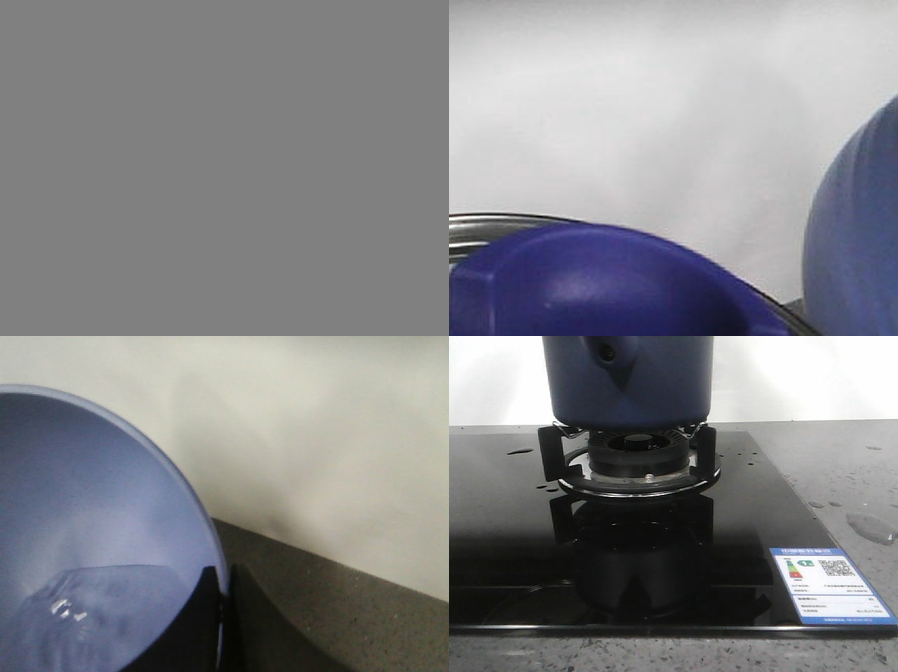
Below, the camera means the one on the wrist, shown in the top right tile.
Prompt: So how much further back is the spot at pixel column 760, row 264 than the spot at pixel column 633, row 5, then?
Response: Around 15 centimetres.

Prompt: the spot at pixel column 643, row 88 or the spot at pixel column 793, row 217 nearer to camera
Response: The spot at pixel column 643, row 88.

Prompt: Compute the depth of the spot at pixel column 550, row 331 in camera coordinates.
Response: Around 13 centimetres.

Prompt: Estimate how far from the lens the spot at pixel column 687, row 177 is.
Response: Around 46 centimetres.

